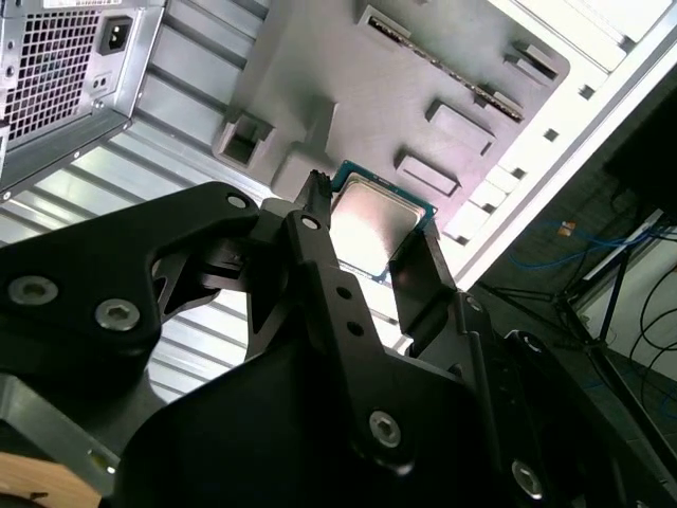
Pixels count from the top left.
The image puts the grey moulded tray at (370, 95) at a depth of 331 mm.
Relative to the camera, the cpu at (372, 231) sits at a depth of 152 mm.
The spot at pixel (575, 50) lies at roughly 315 mm from the camera.
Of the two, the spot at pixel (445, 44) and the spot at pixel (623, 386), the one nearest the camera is the spot at pixel (445, 44).
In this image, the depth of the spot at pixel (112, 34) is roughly 280 mm.
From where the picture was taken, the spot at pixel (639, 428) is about 1012 mm away.
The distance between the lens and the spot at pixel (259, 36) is 312 mm.
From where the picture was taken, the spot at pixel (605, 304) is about 1321 mm away.
